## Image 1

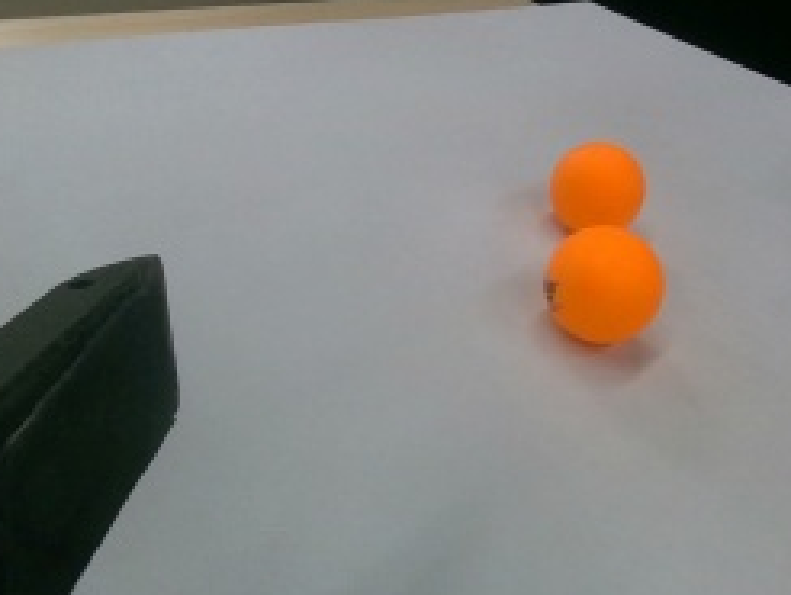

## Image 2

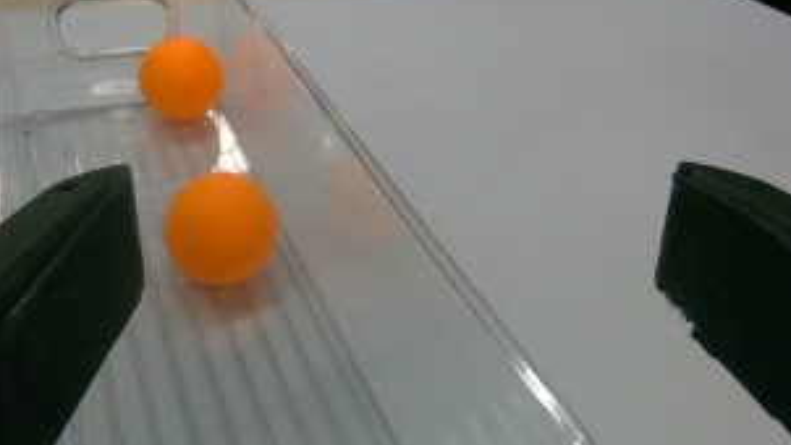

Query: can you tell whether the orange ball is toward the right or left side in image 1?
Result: right
